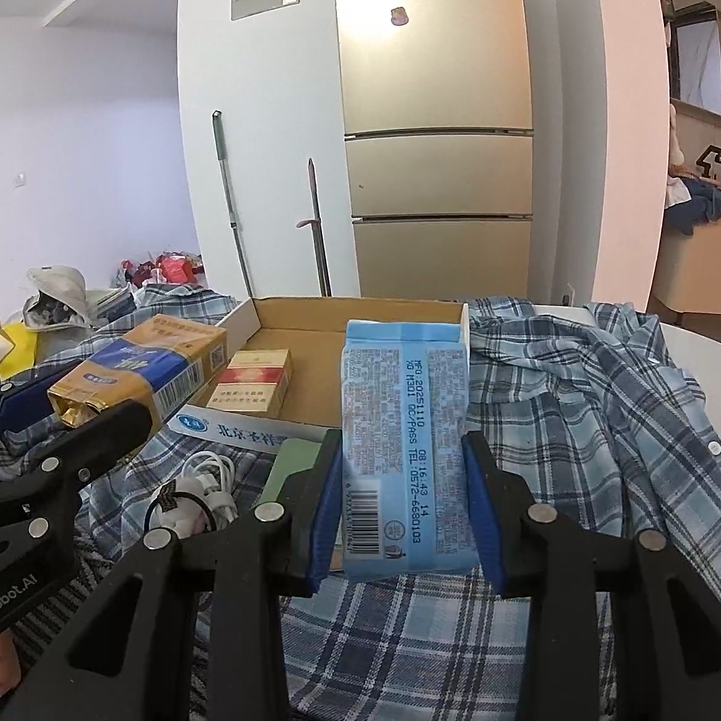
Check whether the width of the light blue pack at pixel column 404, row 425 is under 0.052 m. yep
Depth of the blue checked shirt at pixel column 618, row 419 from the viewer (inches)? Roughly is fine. 10 in from the camera.
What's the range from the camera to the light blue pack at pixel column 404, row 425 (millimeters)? 109 mm, roughly.
